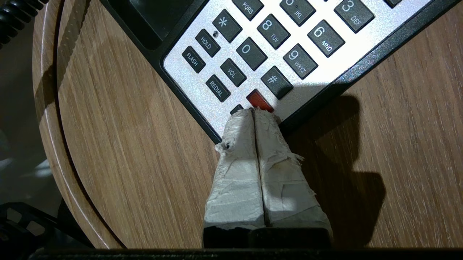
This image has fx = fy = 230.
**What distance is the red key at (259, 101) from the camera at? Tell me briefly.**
Close to 12.7 cm.

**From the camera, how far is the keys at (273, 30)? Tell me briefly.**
11.7 cm, roughly.

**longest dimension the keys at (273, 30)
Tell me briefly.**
Best guess, 1.5 cm.

